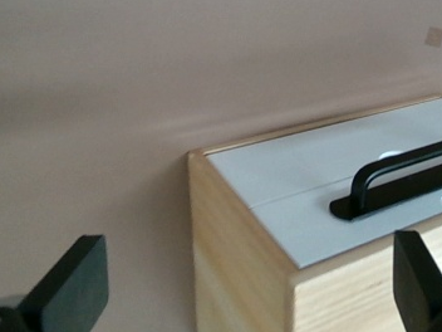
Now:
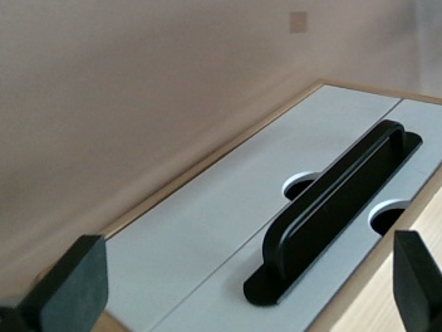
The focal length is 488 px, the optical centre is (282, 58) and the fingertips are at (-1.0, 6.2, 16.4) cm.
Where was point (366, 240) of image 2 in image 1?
[434, 208]
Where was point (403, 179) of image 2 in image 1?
out of view
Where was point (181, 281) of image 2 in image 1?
[286, 186]
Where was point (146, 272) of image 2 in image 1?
[263, 173]
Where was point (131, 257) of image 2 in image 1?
[255, 161]
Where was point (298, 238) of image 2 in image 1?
[381, 189]
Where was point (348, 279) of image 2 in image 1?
[410, 226]
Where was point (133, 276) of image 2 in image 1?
[253, 173]
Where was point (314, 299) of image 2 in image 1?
[380, 229]
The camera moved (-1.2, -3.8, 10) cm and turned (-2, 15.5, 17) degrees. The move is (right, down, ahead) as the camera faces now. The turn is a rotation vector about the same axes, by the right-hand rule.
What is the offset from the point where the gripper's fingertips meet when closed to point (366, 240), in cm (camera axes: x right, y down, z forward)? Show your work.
Same point in image 1: (434, 208)
Lens distortion: small
Without the rotation = (434, 208) rotated by (2, -15.5, -17) degrees = (330, 153)
Parallax in y = 153 - 240 = -87 px
Pixels from centre = 153 - 58 = 95 px
Depth = (focal length * move down - pixels from centre * move ahead) / parallax = (488 * (-3.8) - 95 * 10) / (-87) = (-1854.4 - 950) / (-87) = -2804.4 / (-87) = 32.2 cm
Right of the camera = (x - centre x) * depth / focal length = (366 - 282) * 32.2 / 488 = 5.5 cm
Down from the camera = (y - centre y) * depth / focal length = (240 - 58) * 32.2 / 488 = 12.0 cm
From the fingertips = (right, down, depth) - fingertips = (5.5, 12.0, 32.2) - (-1.0, 6.2, 16.4) = (6.5, 5.8, 15.8) cm
Would closing now pinch that exact spot? no
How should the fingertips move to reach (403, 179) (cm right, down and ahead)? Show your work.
Same point in image 1: out of view, so can't triangulate
Depth by eye ~ 37.5 cm
Right of the camera = (x - centre x) * depth / focal length = (403 - 282) * 37.5 / 488 = 9.3 cm
Down from the camera = (y - centre y) * depth / focal length = (179 - 58) * 37.5 / 488 = 9.3 cm
From the fingertips = (right, down, depth) - fingertips = (9.3, 9.3, 37.5) - (-1.0, 6.2, 16.4) = (10.3, 3.1, 21.1) cm
Would closing now pinch that exact spot? no
